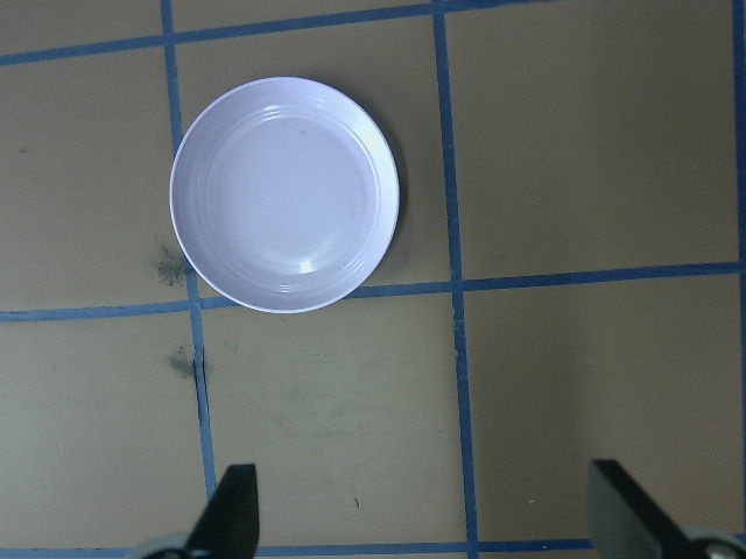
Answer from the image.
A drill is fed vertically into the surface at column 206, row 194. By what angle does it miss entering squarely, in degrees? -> 27
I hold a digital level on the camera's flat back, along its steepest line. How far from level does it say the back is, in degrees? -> 7
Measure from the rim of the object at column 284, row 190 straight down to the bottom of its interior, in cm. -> 2.3
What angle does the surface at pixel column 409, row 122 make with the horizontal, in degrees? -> 0
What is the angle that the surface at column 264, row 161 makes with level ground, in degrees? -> 3
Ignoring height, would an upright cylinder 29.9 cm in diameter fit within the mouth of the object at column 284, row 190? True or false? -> False.
